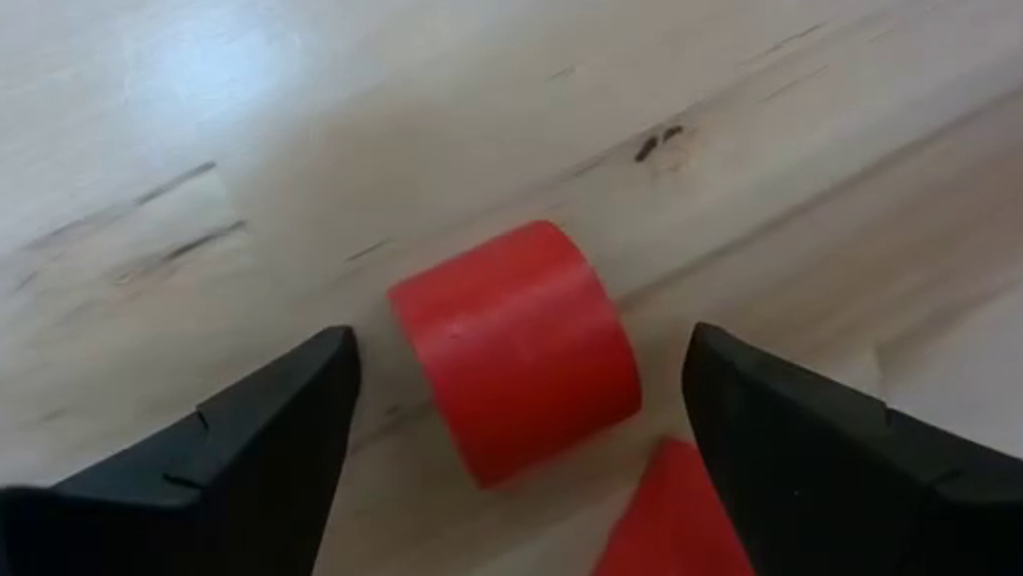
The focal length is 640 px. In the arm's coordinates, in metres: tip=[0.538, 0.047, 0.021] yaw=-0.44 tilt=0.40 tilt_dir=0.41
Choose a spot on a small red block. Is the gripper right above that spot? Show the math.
Small red block: at (513, 349)
Where the gripper would land: (514, 361)
Offset right in the image ≈ -0.007 m
Offset up in the image ≈ 0.007 m
Image right, in the arm's axes = (cos(yaw), sin(yaw)) = (cos(-0.44), sin(-0.44)) = (0.905, -0.426)
Image up, in the arm's axes = (-sin(yaw), cos(yaw)) = (0.426, 0.905)
Move = offset right × image right + offset up × image up = -0.007 × (0.905, -0.426) + 0.007 × (0.426, 0.905) = (-0.003, 0.009) m
Goal = tip + move = (0.538, 0.047) + (-0.003, 0.009) = (0.535, 0.056) m
Distance to move = √((-0.003)² + 0.009²) = 0.009 m
Lined up (within 0.02 m)? 0.009 < 0.02, so yes
